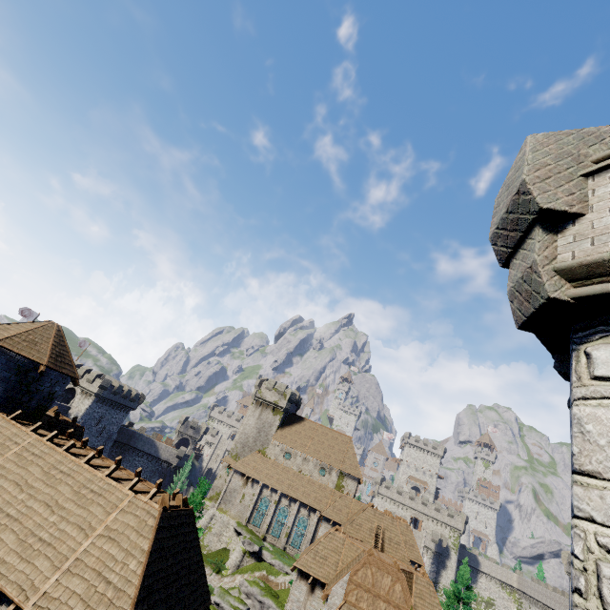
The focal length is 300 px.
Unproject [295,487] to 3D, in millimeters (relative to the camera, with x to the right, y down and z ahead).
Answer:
(-1324, 26687, 44594)

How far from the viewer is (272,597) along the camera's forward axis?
28.5 m

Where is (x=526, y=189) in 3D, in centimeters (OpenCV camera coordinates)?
(330, -173, 455)

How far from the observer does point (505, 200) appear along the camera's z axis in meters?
5.27

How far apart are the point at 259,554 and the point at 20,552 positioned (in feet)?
114

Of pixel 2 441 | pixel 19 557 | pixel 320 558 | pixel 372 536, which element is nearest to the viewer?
pixel 19 557

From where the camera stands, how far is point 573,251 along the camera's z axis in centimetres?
397

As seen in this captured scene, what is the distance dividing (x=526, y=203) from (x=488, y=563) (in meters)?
102

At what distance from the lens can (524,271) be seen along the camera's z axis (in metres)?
4.38

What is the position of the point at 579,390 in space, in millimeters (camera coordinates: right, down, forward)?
(3207, 995, 3557)

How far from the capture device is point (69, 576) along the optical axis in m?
10.0

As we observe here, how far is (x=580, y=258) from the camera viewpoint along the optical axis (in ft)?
12.4

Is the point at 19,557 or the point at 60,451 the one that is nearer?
the point at 19,557

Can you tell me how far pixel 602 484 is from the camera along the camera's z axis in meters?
2.94

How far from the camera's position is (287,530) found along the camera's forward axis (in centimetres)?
4147

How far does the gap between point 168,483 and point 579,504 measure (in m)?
74.3

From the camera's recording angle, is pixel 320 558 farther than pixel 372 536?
No

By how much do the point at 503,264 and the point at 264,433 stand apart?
5247 centimetres

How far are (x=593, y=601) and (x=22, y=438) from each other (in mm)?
19522

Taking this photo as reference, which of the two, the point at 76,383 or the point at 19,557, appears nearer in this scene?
the point at 19,557

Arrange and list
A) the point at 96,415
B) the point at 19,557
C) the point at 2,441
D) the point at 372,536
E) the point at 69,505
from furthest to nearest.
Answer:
1. the point at 96,415
2. the point at 372,536
3. the point at 2,441
4. the point at 69,505
5. the point at 19,557

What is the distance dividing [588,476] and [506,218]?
381 centimetres

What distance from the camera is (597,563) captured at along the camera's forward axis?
2.71 metres
